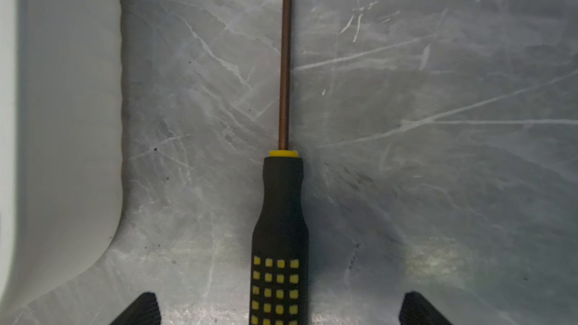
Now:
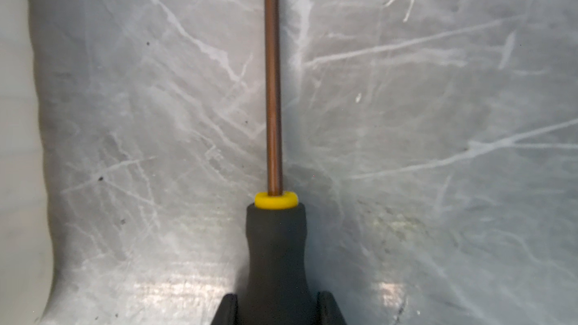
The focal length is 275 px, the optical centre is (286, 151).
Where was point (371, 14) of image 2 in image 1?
[331, 38]
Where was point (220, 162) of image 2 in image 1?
[232, 137]
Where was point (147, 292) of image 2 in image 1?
[180, 229]
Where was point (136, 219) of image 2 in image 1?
[176, 177]
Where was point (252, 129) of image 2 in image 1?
[253, 114]
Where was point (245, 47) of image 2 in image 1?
[250, 62]
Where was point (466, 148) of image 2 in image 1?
[400, 125]
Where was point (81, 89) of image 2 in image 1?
[147, 91]
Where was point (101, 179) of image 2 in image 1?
[155, 149]
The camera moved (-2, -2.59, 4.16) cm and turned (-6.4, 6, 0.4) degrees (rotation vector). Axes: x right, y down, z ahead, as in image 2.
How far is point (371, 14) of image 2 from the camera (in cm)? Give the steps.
Match in image 1: (331, 38)
Lens distortion: small, but non-square pixels can throw off triangulation
Estimated depth ≈ 9.0 cm
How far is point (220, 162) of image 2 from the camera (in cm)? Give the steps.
Match in image 1: (232, 137)
Lens distortion: small
With the camera's turn undone = (232, 137) rotated by (6.4, -6, -0.4) degrees = (200, 106)
Parallax in y = 106 − 162 = -56 px
Pixels from centre = 106 − 151 = -45 px
Depth = (focal length × move down − pixels from centre × move ahead) ÷ parallax = (275 × (-2.59) − (-45) × 4.16) ÷ (-56) = (-712.25 − (-187.2)) ÷ (-56) = -525.05 ÷ (-56) = 9.4 cm
